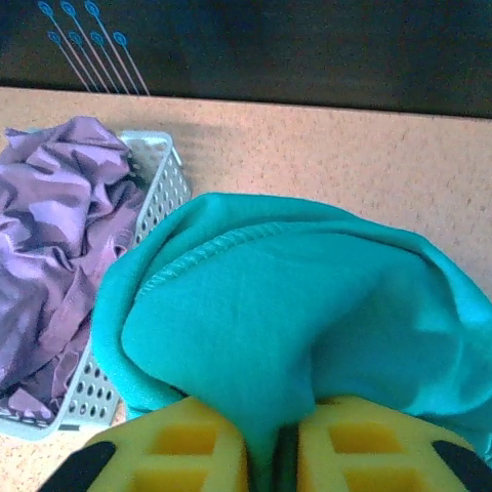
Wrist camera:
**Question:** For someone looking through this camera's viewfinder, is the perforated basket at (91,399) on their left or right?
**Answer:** left

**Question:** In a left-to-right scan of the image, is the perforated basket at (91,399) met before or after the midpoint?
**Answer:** before

